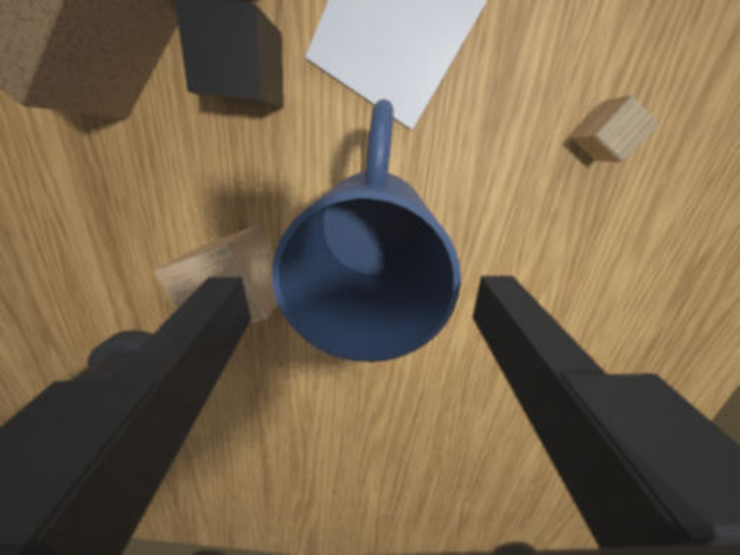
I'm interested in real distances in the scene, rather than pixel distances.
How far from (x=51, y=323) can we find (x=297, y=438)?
26.6cm

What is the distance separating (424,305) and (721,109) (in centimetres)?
23.4

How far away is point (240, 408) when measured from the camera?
315 millimetres

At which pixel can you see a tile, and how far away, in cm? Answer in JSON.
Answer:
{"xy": [392, 48], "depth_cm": 18.1}

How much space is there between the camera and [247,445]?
1.111 ft

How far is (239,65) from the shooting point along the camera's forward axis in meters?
0.16

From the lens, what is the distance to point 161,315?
272 millimetres

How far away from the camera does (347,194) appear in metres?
0.11

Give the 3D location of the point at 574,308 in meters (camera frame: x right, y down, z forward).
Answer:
(0.174, 0.026, 0.250)

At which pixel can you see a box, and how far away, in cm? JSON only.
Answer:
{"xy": [81, 52], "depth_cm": 15.0}

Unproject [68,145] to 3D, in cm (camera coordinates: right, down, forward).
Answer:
(-22.0, -9.7, 21.5)

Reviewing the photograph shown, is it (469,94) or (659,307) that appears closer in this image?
(469,94)

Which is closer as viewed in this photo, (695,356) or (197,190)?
(197,190)

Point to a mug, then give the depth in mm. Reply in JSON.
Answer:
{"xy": [367, 263], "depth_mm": 238}

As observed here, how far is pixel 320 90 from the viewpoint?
0.19m

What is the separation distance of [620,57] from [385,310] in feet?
0.70

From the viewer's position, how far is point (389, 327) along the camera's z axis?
0.544ft

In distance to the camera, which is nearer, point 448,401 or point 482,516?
point 448,401

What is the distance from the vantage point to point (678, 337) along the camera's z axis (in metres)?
0.26

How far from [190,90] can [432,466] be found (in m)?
0.40

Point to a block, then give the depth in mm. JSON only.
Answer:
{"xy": [226, 260], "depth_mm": 186}
